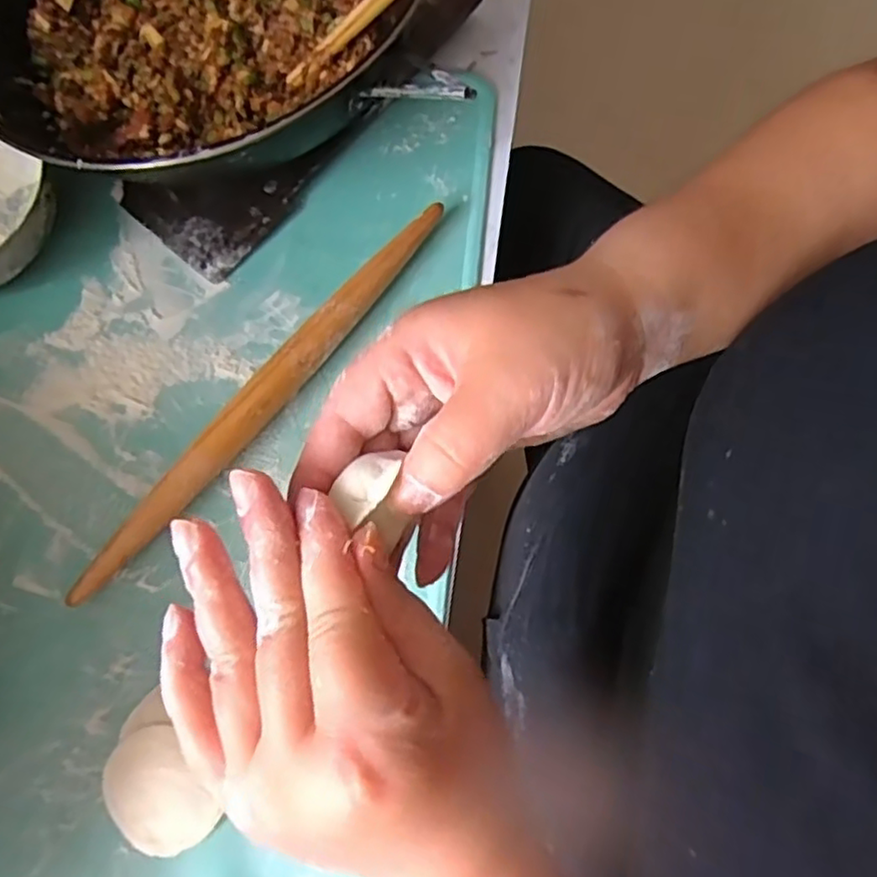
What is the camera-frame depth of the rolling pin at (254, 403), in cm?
41.2
